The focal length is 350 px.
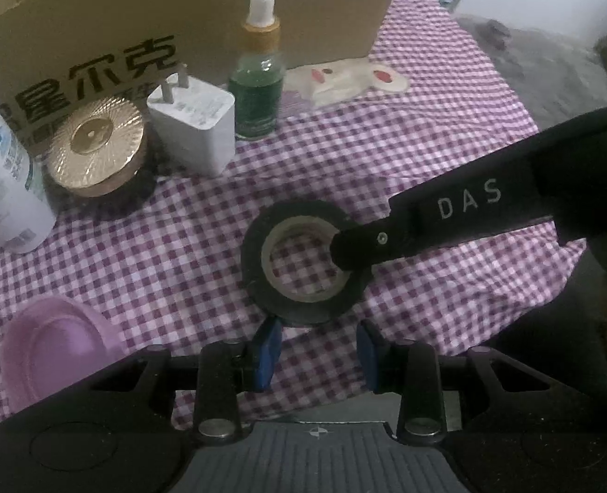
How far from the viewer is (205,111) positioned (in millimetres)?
154

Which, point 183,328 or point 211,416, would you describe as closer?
point 211,416

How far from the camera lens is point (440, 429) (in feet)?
0.195

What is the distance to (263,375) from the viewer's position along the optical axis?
0.332 ft

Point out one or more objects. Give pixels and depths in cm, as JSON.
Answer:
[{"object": "pink lid", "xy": [54, 352], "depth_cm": 14.3}, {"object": "white charger plug", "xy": [194, 125], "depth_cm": 15.1}, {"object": "gold-lidded jar", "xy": [96, 148], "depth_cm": 14.3}, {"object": "cardboard box", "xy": [180, 9], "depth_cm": 14.7}, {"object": "green dropper bottle", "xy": [259, 74], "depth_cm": 15.8}]

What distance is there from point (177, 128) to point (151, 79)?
6.2cm

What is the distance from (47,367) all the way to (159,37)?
190 millimetres

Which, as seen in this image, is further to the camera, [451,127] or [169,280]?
[451,127]

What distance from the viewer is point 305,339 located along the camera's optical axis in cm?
16.8

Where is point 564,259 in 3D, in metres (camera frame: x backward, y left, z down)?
(-0.198, -0.185, 0.010)

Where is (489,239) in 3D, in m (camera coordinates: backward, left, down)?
(-0.204, -0.120, -0.004)

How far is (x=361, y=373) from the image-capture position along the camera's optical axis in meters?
0.165

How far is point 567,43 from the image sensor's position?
1.433 metres

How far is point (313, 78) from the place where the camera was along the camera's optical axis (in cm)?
23.3

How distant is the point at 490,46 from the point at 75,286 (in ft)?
5.220

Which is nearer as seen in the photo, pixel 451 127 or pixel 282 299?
pixel 282 299

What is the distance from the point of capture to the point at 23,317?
130mm

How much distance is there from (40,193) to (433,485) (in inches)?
8.11
